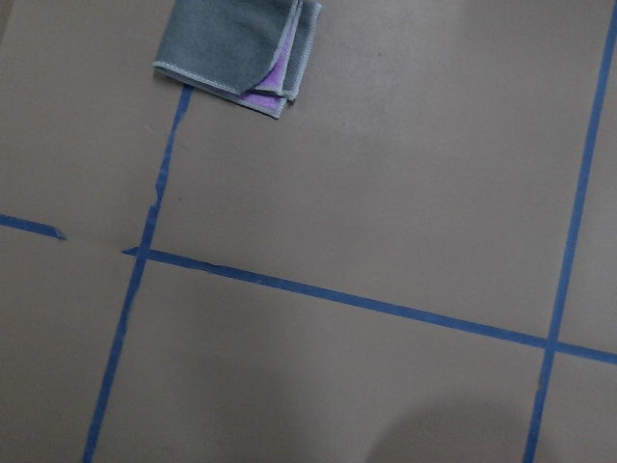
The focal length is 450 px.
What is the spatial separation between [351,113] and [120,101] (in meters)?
0.23

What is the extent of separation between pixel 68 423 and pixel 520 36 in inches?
22.71

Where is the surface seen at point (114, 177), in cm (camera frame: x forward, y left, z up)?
(42.7, 18.7, 5.1)

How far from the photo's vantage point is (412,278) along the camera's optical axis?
431 millimetres

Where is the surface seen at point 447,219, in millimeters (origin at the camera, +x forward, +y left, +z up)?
(436, -135, 10)

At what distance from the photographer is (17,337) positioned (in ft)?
1.36

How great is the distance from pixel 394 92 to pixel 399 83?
10 millimetres

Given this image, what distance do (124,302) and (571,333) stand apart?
0.43 metres

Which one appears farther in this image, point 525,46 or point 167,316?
point 525,46

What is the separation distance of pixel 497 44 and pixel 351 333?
1.063 feet

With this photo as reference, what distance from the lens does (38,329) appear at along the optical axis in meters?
0.41

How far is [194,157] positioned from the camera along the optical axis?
43.2 centimetres

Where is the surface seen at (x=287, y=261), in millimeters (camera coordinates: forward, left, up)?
(428, 21, -31)

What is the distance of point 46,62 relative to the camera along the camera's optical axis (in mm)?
432

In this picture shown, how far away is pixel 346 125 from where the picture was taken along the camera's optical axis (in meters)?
0.44

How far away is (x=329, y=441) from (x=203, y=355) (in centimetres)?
14.2

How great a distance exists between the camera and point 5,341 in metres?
0.41

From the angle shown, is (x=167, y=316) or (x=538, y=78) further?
(x=538, y=78)

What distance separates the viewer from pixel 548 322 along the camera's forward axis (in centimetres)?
43.3

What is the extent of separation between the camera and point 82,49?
43.4 cm
